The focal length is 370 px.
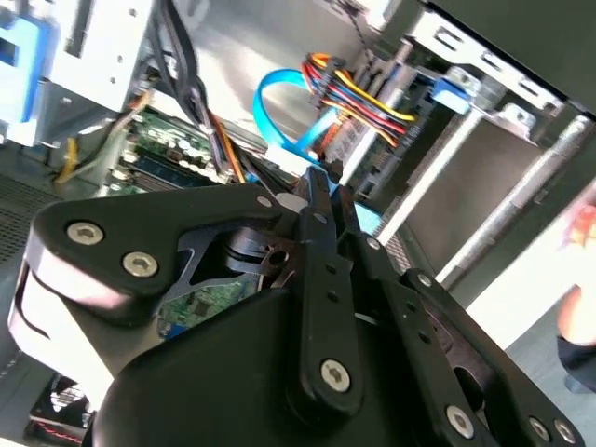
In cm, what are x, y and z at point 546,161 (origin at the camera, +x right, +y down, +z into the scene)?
(12.5, -3.0, 18.3)

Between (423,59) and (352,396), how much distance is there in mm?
175

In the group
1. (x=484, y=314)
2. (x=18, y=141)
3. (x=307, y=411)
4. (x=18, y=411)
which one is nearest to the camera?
(x=307, y=411)

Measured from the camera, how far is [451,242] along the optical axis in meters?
0.26

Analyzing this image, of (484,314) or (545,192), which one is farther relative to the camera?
(484,314)

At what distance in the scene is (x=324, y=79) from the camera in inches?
6.88

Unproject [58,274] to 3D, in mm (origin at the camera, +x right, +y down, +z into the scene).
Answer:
(-43, 10, 66)

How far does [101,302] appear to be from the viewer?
6.6 cm

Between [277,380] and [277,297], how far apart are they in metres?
0.02

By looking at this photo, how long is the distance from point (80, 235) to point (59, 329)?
0.02 m

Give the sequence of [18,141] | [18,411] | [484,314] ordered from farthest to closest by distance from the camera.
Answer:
[484,314]
[18,411]
[18,141]

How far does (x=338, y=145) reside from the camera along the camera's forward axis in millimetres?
243

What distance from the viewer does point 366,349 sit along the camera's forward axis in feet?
0.27

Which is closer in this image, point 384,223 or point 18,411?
point 384,223

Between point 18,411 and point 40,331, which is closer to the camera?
point 40,331

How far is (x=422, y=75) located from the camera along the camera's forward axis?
0.600ft

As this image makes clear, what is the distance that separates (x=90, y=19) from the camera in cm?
15.3

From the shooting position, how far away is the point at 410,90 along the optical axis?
194 mm

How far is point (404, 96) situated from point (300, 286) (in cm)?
14.9

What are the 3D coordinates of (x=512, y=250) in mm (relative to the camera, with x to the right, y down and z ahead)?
(118, 16, 199)

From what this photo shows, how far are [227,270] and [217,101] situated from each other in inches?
10.05

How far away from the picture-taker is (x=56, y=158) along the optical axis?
0.34 metres
